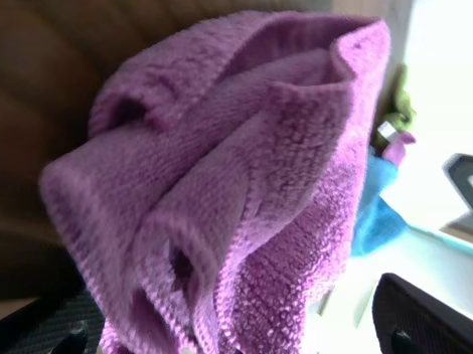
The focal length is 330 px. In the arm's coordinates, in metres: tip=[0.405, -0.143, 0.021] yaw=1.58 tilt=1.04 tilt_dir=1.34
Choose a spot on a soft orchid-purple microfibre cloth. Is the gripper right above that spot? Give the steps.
Soft orchid-purple microfibre cloth: pixel (200, 199)
Going straight down, the gripper lands at: (232, 288)
Offset right in the picture ≈ -0.008 m
Offset up in the picture ≈ 0.040 m
Picture right, in the arm's axes = (cos(yaw), sin(yaw)) = (cos(1.58), sin(1.58)) = (-0.009, 1.000)
Picture up, in the arm's axes = (-sin(yaw), cos(yaw)) = (-1.000, -0.009)
Move = offset right × picture right + offset up × picture up = -0.008 × (-0.009, 1.000) + 0.040 × (-1.000, -0.009) = (-0.040, -0.008) m
New position = tip + move = (0.405, -0.143) + (-0.040, -0.008) = (0.365, -0.151) m
Length of the move = √((-0.040)² + (-0.008)²) = 0.041 m
Lined up (within 0.02 m)? 0.041 ≥ 0.02, so no
